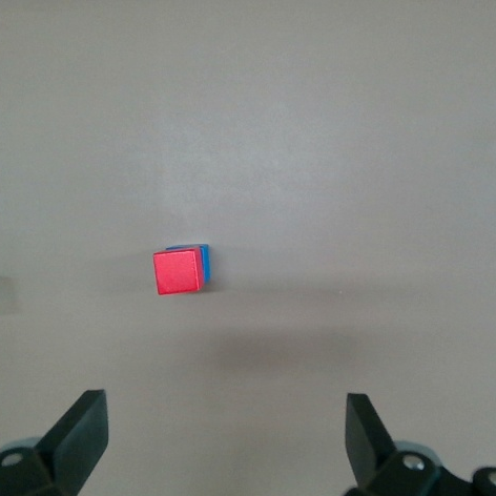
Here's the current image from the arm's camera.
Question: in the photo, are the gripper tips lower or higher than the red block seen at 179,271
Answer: Lower

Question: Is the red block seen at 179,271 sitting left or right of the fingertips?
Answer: left

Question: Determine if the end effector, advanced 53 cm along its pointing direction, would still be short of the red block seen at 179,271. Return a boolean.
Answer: False

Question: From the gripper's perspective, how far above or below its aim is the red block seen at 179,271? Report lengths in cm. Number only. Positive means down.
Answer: -0.3

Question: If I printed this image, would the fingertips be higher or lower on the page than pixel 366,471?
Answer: Higher

